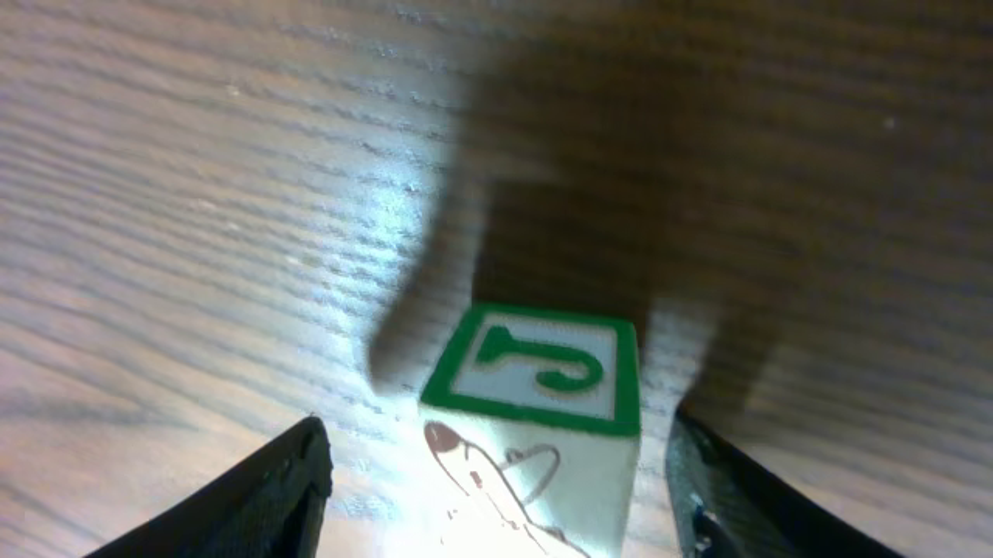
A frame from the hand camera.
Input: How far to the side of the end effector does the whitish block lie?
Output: 0.6 cm to the right.
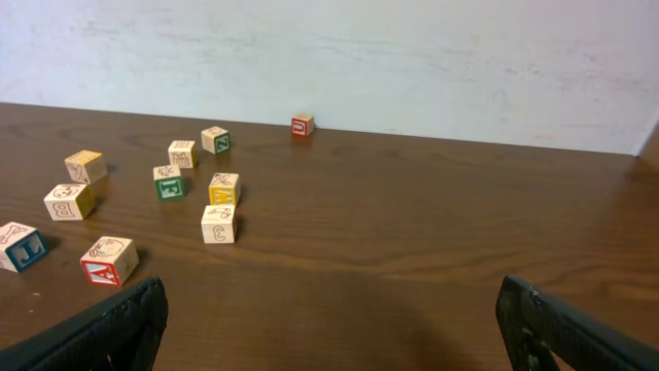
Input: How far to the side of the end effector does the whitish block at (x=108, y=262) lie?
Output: 18.1 cm to the left.
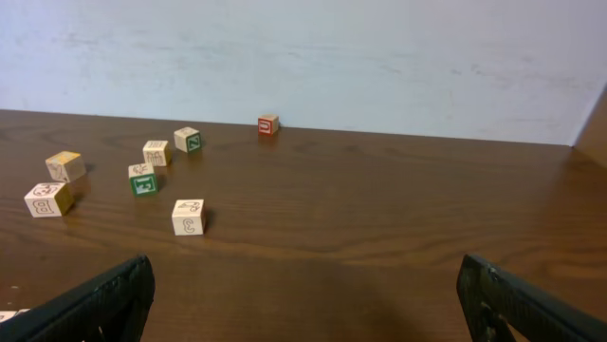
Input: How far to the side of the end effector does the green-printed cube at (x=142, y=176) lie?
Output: 20.2 cm to the left.
